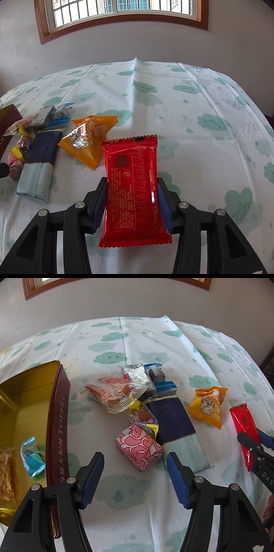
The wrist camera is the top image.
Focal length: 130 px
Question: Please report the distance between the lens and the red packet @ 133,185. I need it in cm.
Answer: It's about 10.7cm away.

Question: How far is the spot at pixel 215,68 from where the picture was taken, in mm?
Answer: 941mm.

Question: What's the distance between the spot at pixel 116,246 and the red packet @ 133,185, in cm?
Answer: Estimated: 5.6cm.

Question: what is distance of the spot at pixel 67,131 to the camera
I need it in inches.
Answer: It's about 7.6in away.

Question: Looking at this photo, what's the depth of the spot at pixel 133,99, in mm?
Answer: About 244mm from the camera.

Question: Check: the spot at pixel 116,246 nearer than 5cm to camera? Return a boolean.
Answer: False

